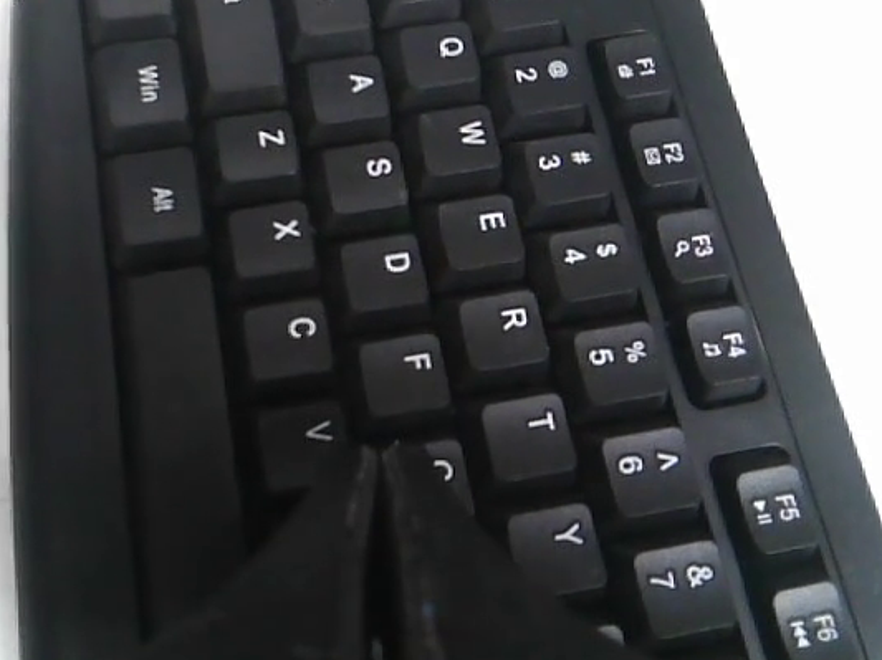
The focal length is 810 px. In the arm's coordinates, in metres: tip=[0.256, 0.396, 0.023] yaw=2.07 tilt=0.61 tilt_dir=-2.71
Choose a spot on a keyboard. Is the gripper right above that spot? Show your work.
Keyboard: at (432, 200)
Spot straight below the gripper: (371, 545)
Offset right in the picture ≈ 0.011 m
Offset up in the picture ≈ 0.064 m
Picture right, in the arm's axes = (cos(yaw), sin(yaw)) = (cos(2.07), sin(2.07)) = (-0.479, 0.878)
Picture up, in the arm's axes = (-sin(yaw), cos(yaw)) = (-0.878, -0.479)
Move = offset right · picture right + offset up · picture up = 0.011 · (-0.479, 0.878) + 0.064 · (-0.878, -0.479) = (-0.061, -0.021) m
Target = tip + move = (0.256, 0.396) + (-0.061, -0.021) = (0.195, 0.375) m
Length of the move = √((-0.061)² + (-0.021)²) = 0.065 m
Lined up (within 0.02 m)? 0.065 ≥ 0.02, so no
